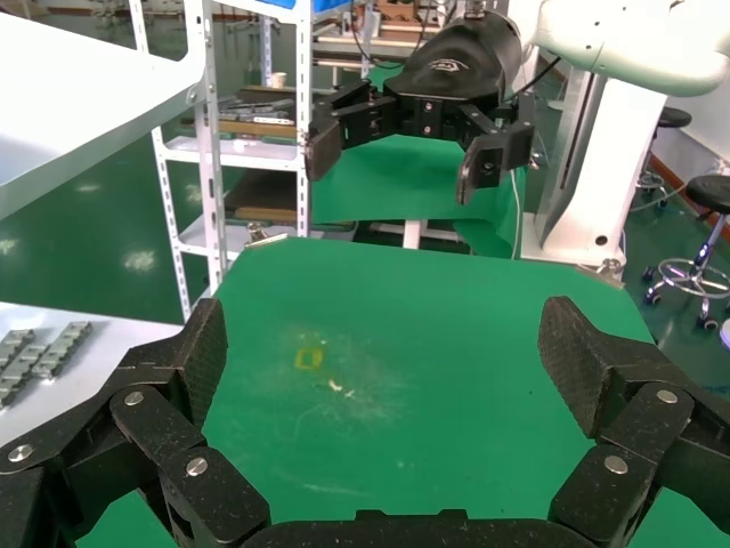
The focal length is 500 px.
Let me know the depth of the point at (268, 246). 79.2 centimetres
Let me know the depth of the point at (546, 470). 48.3 centimetres
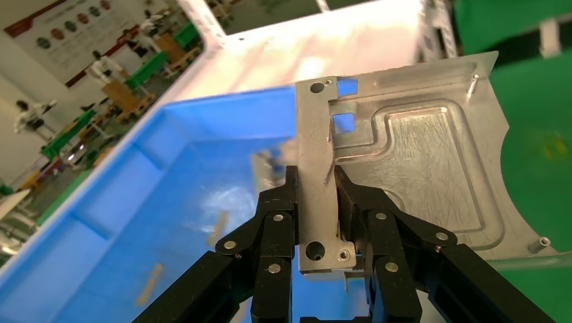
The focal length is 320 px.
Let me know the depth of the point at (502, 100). 67.6 centimetres
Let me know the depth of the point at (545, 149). 54.5 centimetres
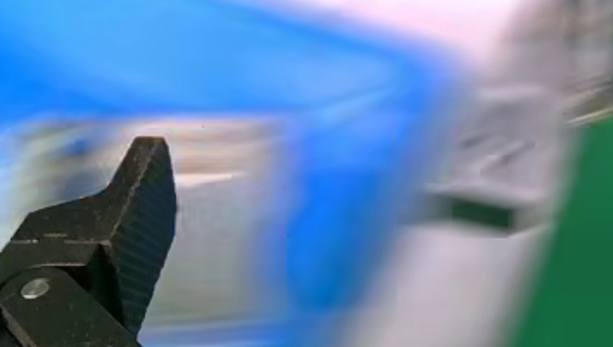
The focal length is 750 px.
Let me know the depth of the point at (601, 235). 64.0 centimetres
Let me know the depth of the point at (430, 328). 72.0 centimetres
